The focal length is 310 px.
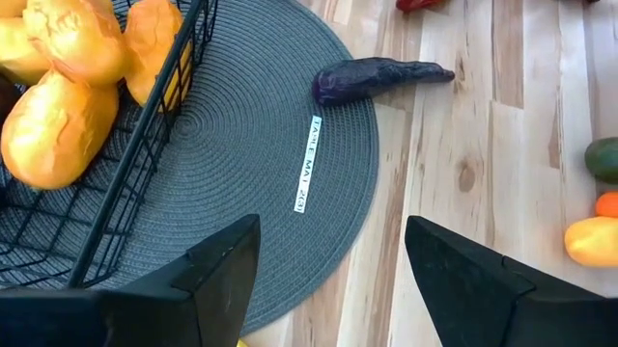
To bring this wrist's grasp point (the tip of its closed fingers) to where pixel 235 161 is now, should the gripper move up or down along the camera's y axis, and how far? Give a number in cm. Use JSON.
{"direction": "up", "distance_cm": 3.3}

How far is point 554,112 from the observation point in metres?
0.36

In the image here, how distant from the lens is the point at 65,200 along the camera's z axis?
25.6 cm

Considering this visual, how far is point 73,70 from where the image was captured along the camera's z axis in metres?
0.20

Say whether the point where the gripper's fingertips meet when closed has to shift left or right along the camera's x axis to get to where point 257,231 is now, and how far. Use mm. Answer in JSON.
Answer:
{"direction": "left", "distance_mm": 27}

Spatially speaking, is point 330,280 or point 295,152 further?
point 295,152

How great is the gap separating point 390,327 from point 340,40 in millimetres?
291

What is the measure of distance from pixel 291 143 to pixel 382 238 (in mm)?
124

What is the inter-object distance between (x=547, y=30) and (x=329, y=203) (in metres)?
0.37

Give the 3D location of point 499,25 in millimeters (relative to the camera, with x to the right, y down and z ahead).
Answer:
(235, -188, 386)

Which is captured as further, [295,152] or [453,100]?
[453,100]

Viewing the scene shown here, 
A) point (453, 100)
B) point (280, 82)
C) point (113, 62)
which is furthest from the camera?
point (453, 100)

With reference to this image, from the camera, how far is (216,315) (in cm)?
6.8

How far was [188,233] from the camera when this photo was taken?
0.866 ft

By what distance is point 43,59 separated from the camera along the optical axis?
0.819 feet

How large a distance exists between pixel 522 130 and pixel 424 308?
0.23 m

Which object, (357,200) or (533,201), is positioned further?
(533,201)

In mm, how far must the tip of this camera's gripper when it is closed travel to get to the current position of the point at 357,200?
189

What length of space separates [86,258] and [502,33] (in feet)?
1.54

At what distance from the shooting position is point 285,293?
10.38 inches

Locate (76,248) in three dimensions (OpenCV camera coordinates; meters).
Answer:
(-0.187, 0.057, 0.247)

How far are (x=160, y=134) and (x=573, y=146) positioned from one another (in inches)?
17.34

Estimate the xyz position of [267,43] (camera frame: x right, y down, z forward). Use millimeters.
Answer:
(-45, -139, 325)

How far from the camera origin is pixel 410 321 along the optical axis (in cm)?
27.4

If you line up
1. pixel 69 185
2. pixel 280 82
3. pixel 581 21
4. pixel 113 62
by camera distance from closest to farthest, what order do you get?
pixel 113 62 → pixel 69 185 → pixel 280 82 → pixel 581 21

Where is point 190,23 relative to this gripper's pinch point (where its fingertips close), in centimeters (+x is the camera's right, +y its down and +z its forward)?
(-8.0, -10.9, 7.2)

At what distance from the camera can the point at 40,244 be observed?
0.24 meters
